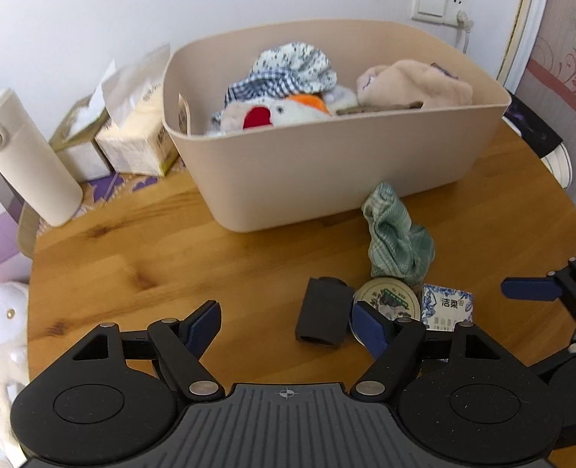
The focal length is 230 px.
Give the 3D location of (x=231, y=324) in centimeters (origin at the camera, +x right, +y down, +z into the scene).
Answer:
(-3.9, 6.2, 15.0)

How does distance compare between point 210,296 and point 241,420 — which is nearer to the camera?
point 241,420

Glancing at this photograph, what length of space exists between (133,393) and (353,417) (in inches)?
2.34

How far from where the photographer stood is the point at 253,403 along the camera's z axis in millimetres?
48

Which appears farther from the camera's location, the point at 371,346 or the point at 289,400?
the point at 371,346

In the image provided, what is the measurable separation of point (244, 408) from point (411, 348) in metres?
0.061

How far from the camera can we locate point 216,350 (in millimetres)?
138

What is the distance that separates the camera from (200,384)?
0.054 metres

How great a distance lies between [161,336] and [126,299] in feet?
0.334

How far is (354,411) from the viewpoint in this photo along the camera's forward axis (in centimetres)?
4.5

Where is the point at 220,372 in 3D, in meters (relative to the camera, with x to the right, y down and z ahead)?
(-0.045, 0.092, 0.131)

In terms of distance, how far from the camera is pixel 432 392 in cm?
4.5

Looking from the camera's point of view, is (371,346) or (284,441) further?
(371,346)

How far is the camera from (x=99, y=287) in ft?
0.462

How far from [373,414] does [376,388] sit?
10 millimetres

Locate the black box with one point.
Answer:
(323, 312)

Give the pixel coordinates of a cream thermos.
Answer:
[28,161]

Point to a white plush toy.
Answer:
[5, 324]

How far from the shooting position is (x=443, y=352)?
0.242 feet

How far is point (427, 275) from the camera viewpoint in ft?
0.609
